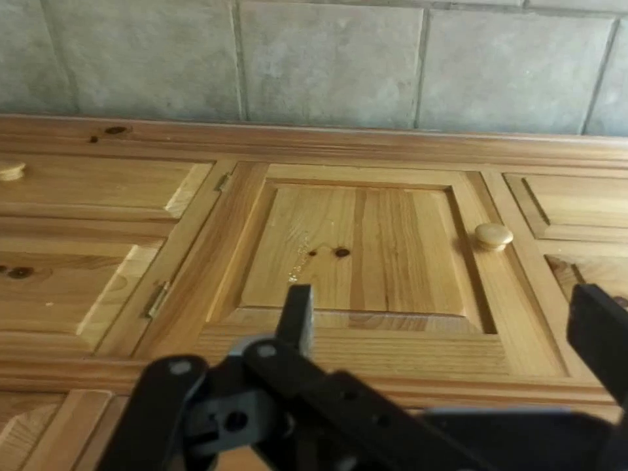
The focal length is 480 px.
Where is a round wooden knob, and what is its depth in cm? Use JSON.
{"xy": [494, 234], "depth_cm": 57.7}
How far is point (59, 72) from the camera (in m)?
0.83
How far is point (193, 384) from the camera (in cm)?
10.2
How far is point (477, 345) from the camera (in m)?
0.44
